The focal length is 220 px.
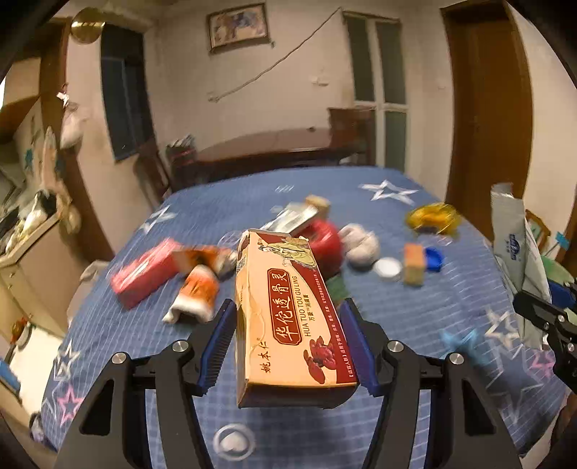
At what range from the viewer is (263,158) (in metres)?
0.98

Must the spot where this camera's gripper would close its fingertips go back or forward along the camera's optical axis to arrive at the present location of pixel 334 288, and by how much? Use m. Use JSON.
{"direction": "forward", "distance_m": 0.116}

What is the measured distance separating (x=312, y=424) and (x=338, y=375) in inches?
4.34

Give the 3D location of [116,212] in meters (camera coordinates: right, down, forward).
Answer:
(-1.178, -0.229, 1.163)

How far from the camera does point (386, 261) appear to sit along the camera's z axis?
0.28 metres

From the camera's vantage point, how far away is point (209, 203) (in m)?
0.53

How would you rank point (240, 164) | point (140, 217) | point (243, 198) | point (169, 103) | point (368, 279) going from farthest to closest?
point (169, 103)
point (140, 217)
point (240, 164)
point (243, 198)
point (368, 279)

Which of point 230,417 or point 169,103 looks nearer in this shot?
point 230,417

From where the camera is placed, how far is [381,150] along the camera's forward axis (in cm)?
205.7

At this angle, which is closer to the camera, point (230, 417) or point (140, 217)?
point (230, 417)

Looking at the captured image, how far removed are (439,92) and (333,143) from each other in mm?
1468

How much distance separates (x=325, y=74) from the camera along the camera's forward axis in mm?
1583

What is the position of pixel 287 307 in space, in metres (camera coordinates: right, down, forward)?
(-0.001, 0.032, 0.112)

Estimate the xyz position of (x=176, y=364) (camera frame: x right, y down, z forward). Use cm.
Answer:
(-3.9, 4.1, 6.1)

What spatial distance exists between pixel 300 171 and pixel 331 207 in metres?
0.25

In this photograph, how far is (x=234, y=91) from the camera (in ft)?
5.48

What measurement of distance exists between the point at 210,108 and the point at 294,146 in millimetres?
1353

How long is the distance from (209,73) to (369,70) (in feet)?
5.12

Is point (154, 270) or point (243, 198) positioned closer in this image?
point (154, 270)

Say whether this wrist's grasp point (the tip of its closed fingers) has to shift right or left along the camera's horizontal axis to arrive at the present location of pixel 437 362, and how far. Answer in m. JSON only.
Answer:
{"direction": "right", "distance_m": 0.060}

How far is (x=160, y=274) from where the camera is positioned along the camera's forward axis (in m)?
0.29

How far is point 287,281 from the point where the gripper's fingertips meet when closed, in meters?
0.01

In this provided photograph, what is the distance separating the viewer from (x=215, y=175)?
40.67 inches

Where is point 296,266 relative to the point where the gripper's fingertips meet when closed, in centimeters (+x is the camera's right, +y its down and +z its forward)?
(0.6, -2.1, 2.0)

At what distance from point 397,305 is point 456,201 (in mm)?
2101

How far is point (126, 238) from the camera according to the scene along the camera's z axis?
127.1 centimetres

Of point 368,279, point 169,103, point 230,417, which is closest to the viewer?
point 230,417
